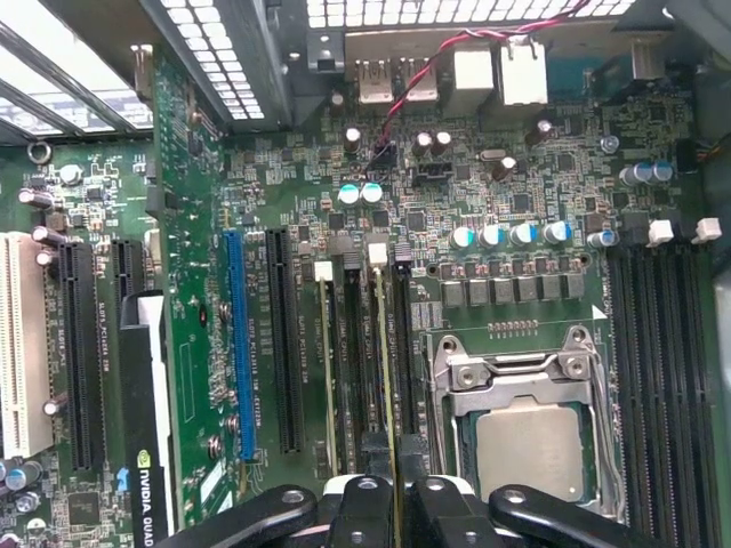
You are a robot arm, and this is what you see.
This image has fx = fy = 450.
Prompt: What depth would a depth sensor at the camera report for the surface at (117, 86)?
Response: ~0.146 metres.

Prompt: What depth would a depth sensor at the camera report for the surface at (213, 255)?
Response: ~0.156 metres.

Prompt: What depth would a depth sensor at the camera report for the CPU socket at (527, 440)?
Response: ~0.184 metres.

